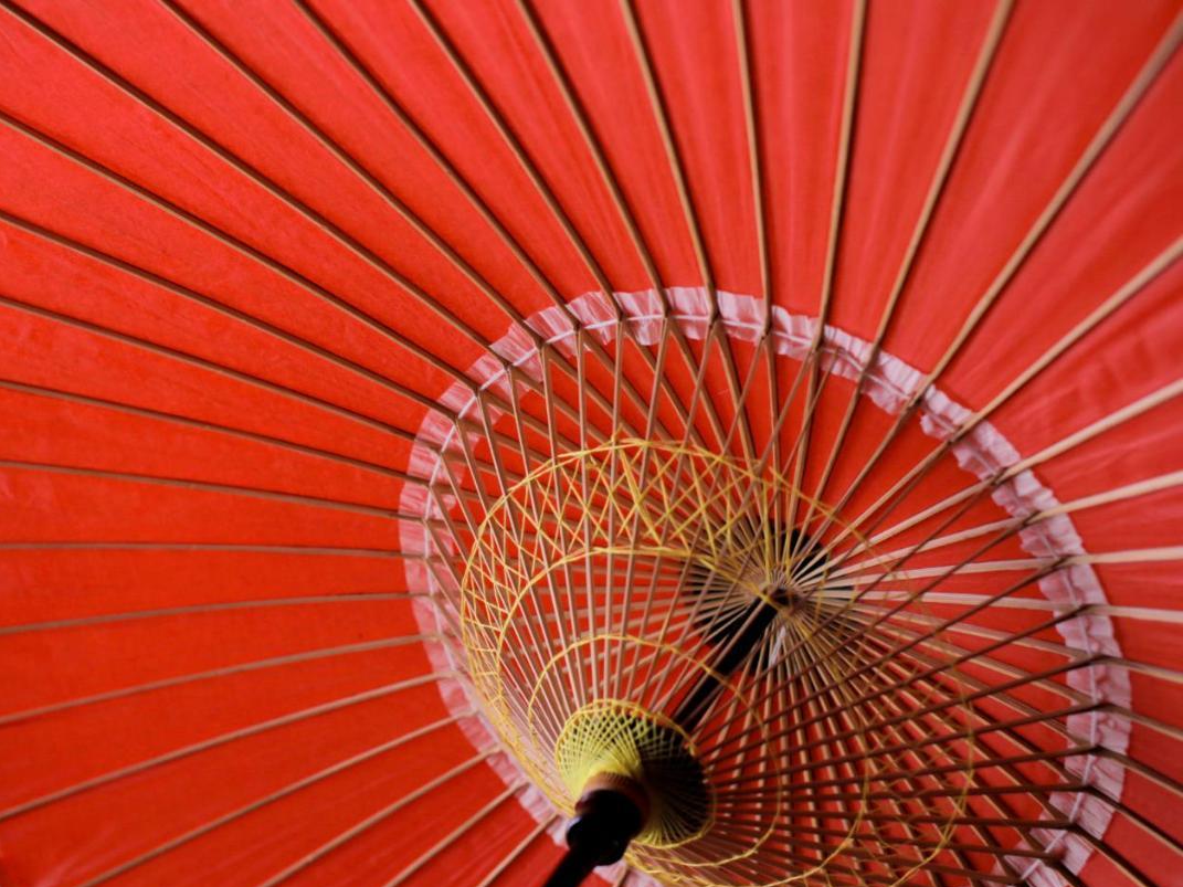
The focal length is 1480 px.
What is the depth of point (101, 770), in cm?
70.6
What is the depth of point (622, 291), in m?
0.609
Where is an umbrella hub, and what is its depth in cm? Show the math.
Position in the image: (635, 770)
Edge pixels: (570, 717), (706, 825)
Apparent span = sqrt((706 - 570)^2 + (825 - 717)^2) = 174 px
Physical span ≈ 7.1 cm
Depth = focal length * physical span / apparent span = 1480 * 7.1 / 174 = 60.4 cm
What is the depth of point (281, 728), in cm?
71.8
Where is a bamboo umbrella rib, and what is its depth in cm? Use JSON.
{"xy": [148, 277], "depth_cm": 63.1}
